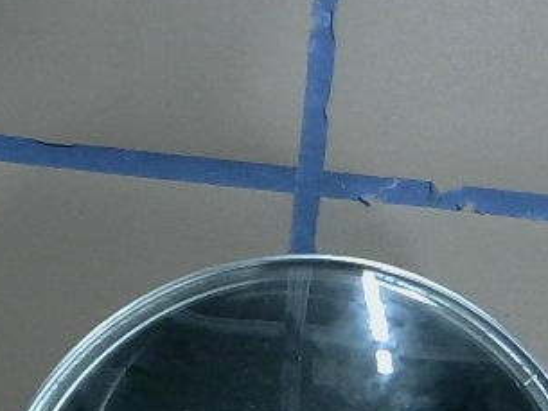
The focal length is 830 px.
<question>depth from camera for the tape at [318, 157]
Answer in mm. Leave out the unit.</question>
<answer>314</answer>
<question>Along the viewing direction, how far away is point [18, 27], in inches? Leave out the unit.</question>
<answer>12.3</answer>
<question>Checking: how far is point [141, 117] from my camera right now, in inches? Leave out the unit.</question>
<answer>12.3</answer>
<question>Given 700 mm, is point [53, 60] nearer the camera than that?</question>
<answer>Yes.</answer>
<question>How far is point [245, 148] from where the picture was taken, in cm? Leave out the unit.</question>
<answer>31.4</answer>
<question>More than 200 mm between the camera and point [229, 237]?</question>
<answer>Yes.</answer>
